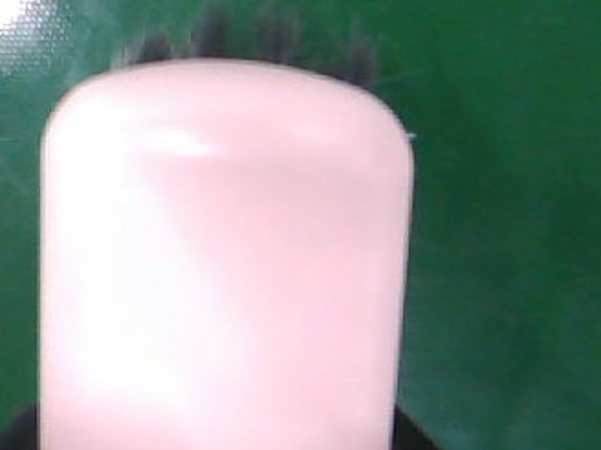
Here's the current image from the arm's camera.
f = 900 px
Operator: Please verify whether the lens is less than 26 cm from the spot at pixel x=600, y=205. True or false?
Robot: True.
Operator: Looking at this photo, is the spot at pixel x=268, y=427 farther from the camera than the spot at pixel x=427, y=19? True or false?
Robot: False.
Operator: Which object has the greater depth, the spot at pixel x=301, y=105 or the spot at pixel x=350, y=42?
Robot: The spot at pixel x=350, y=42.
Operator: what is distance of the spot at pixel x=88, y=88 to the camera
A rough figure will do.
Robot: 10 cm.
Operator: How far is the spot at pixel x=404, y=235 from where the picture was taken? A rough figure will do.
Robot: 11 cm.
